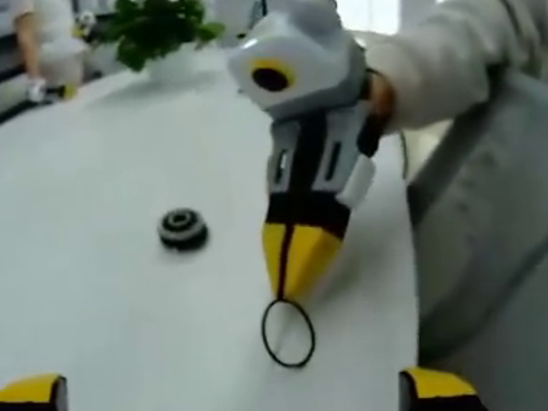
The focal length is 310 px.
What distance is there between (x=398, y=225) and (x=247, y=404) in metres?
0.223

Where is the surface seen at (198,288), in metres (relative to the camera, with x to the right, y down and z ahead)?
(-0.056, 0.062, 0.218)

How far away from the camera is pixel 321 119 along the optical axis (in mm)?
206

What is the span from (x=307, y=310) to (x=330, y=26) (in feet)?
0.610

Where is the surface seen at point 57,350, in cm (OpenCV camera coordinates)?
(-14.9, 10.0, 15.6)

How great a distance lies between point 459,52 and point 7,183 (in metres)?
0.630

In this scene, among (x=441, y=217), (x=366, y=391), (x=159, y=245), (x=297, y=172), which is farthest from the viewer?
(x=441, y=217)

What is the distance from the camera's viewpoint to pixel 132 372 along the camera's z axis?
0.155m

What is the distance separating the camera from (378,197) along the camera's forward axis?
333 mm

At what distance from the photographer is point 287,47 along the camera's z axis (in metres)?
0.159

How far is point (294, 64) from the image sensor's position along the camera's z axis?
0.545ft

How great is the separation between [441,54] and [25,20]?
133.7 cm

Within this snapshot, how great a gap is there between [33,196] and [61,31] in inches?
41.63

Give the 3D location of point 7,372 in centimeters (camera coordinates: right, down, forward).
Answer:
(-18.5, 11.6, 13.0)

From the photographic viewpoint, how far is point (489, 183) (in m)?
0.245

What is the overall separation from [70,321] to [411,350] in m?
0.247

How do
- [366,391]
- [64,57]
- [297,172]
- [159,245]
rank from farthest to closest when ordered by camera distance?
1. [64,57]
2. [159,245]
3. [297,172]
4. [366,391]

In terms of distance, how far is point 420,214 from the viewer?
0.336 meters

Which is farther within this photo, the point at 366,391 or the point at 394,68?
the point at 394,68

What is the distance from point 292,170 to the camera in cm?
20.9

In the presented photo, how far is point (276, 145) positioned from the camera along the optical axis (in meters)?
0.227

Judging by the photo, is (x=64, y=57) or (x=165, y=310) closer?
(x=165, y=310)

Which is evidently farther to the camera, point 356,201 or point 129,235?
point 129,235
